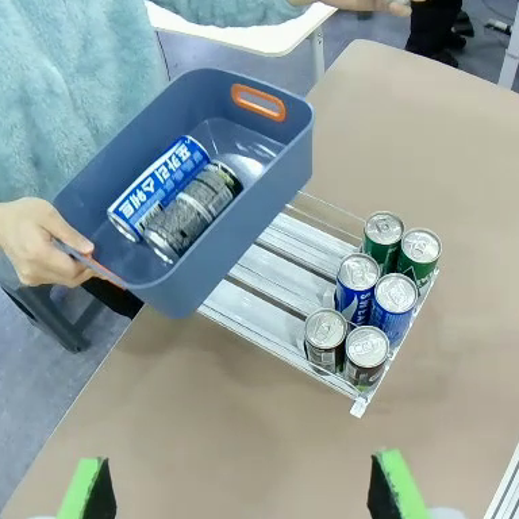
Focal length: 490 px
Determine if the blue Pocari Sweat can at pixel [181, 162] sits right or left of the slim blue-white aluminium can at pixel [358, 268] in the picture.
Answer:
Left.
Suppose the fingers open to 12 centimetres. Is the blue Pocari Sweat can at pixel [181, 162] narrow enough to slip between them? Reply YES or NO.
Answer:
YES.
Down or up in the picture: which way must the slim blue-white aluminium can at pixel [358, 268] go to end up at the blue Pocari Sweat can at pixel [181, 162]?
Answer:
Up.
